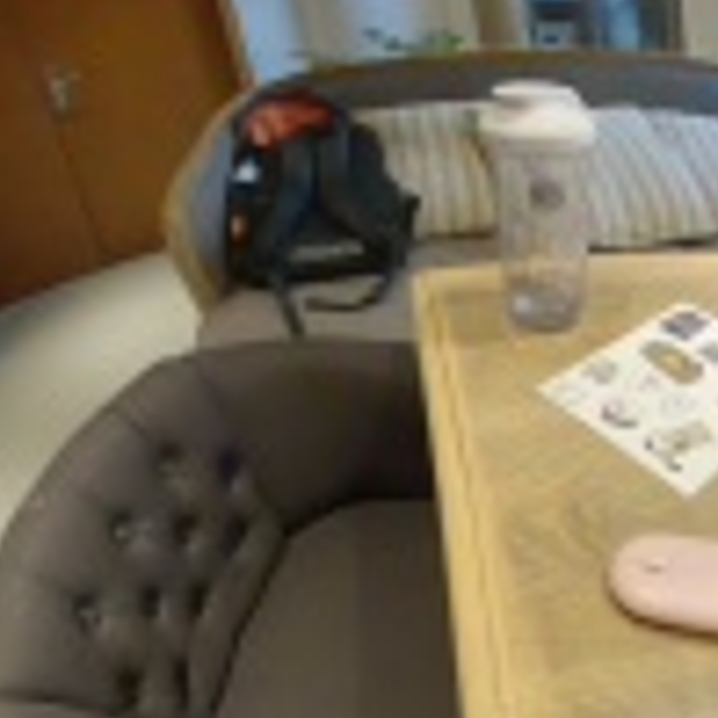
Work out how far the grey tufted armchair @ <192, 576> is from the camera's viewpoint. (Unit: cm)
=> 62.1cm
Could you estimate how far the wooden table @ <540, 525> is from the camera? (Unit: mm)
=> 377mm
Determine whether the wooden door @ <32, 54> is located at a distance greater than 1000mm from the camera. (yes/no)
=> yes
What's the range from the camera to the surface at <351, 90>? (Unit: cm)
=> 149.5cm
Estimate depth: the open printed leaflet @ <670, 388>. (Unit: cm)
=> 46.4cm
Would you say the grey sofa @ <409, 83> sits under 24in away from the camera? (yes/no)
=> no
